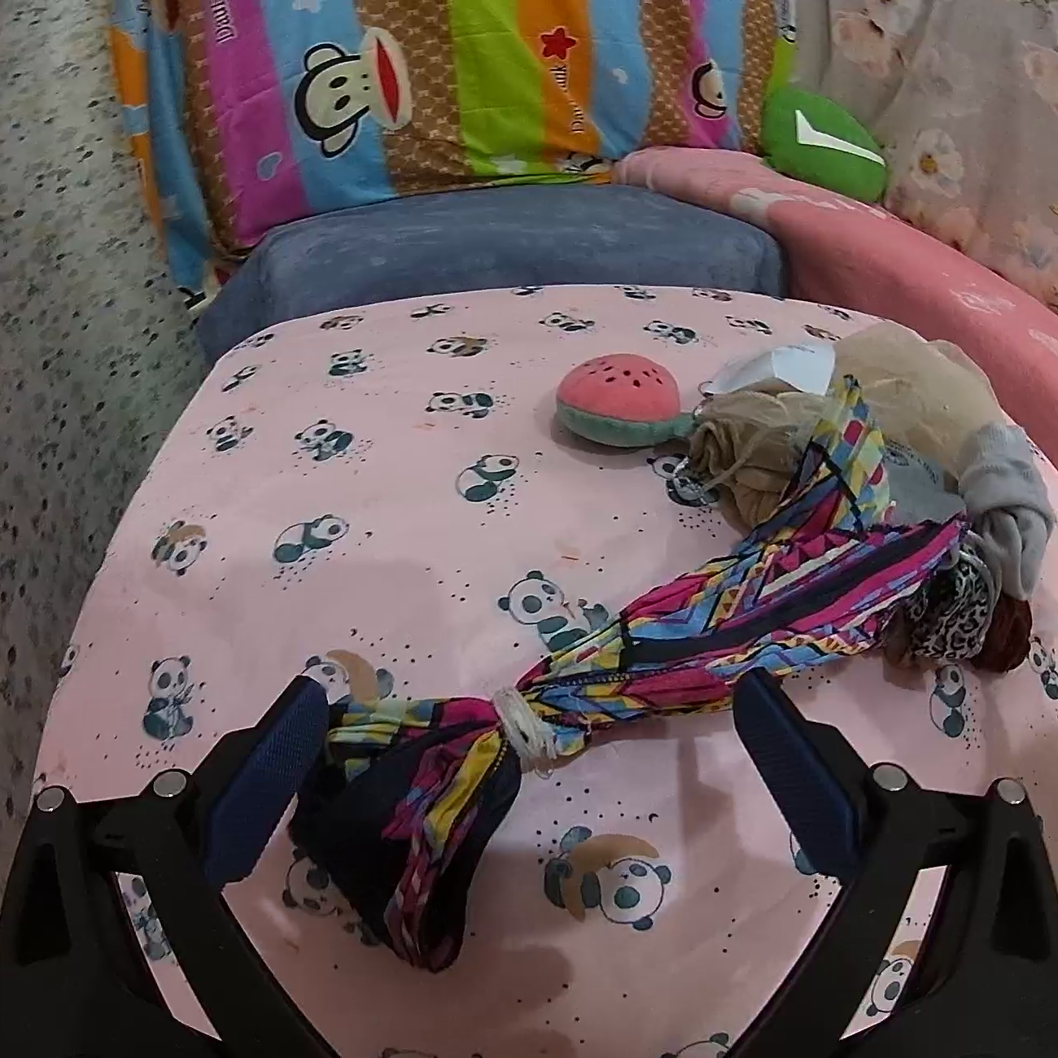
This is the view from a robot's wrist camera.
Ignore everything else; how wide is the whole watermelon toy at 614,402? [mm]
55 mm

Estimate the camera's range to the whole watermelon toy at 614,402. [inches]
8.0 in

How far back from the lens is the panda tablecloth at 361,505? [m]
0.208 m

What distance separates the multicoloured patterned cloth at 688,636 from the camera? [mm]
131 mm

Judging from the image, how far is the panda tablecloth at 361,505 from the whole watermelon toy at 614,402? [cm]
11.6 cm

